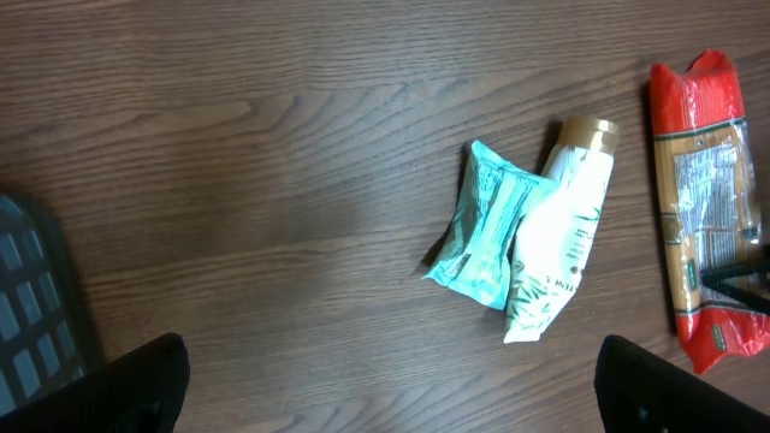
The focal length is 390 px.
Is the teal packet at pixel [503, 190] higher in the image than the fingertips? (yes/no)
yes
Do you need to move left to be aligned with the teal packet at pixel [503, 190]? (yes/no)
no
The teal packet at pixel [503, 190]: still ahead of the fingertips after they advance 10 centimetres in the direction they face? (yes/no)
yes
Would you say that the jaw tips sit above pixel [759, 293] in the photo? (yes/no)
no
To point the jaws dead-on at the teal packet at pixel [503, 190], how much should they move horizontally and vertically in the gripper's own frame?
9.7 centimetres right and 5.0 centimetres down
